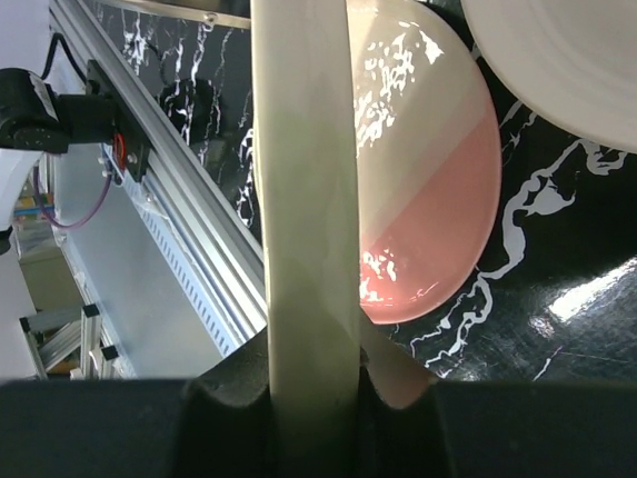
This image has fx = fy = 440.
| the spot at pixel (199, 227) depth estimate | 49 cm. |
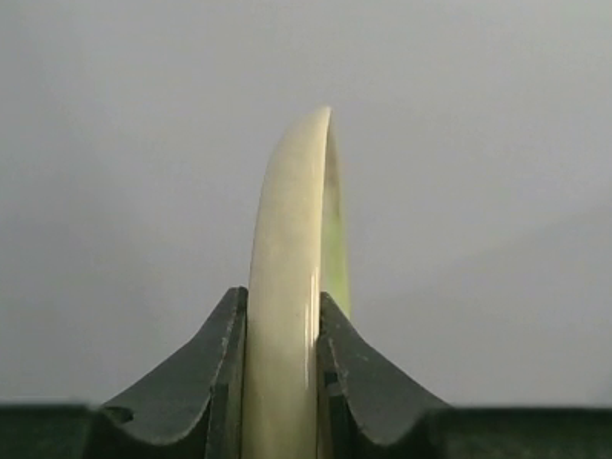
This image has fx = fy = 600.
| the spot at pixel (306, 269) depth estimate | 12 cm. |
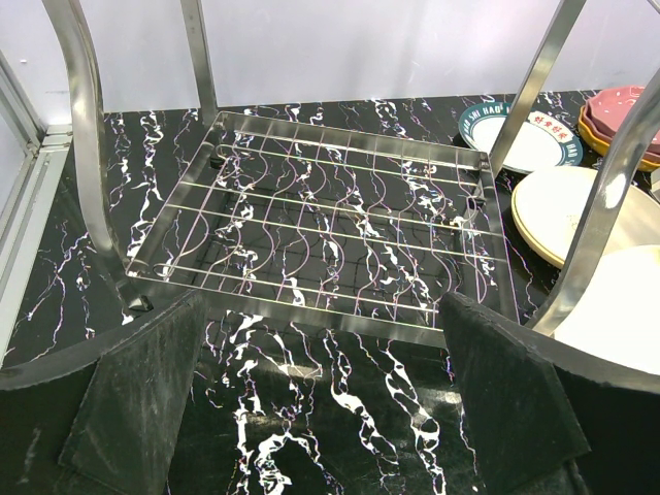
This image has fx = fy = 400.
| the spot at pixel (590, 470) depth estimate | 7 cm. |
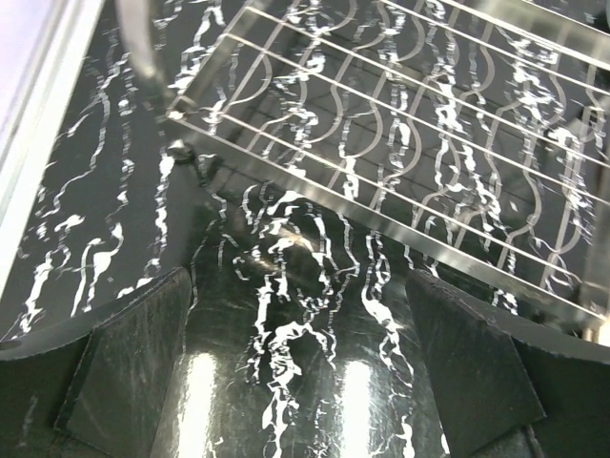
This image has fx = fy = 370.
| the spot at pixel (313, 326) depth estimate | 32 cm. |
